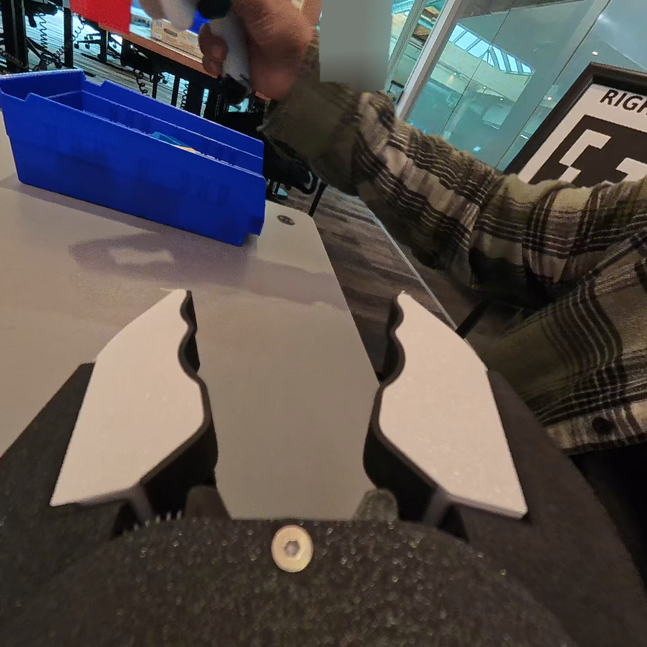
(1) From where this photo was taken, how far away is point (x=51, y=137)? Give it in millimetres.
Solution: Its depth is about 330 millimetres.
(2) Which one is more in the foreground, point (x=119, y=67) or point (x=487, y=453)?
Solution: Point (x=487, y=453) is in front.
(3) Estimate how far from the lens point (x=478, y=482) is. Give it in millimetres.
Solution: Point (x=478, y=482) sits about 66 millimetres away.
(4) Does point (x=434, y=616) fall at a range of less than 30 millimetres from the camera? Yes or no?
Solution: No.
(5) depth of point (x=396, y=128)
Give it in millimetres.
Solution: The camera is 357 millimetres from point (x=396, y=128).
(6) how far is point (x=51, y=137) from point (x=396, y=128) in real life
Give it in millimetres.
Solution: About 365 millimetres apart.
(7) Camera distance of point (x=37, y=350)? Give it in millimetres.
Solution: Approximately 220 millimetres.
